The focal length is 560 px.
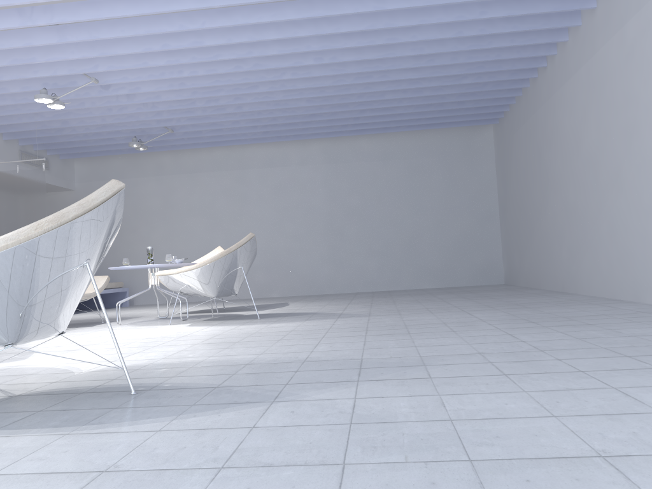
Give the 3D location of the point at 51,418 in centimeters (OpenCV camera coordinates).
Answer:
(-81, 52, 168)

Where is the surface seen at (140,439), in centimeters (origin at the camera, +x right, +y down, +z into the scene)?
(-46, 48, 140)

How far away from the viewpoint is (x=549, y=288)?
258 inches

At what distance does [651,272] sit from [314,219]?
5762mm

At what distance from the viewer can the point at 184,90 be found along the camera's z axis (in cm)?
649

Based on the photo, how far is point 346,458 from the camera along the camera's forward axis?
117 centimetres

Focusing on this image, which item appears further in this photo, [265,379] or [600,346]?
[600,346]

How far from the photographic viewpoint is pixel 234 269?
490 cm

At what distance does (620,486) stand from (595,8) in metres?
4.86

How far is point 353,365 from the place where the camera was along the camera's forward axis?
227cm

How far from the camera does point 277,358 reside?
2.60m

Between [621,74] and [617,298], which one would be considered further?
[617,298]

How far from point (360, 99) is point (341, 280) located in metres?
3.20

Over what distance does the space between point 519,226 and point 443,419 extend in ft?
22.3

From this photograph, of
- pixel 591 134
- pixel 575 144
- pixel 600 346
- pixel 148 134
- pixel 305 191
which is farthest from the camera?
pixel 305 191

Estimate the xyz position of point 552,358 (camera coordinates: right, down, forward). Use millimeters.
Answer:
(867, 437, 2157)

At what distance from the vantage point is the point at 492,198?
8973mm

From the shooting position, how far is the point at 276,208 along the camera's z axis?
9.28 m

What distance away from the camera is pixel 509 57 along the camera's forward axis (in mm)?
5825

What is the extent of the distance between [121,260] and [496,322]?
749 cm

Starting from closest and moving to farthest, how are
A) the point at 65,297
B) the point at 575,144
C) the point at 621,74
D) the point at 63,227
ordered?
the point at 63,227 < the point at 65,297 < the point at 621,74 < the point at 575,144

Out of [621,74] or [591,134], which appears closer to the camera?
[621,74]

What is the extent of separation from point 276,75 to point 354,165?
3.35 meters
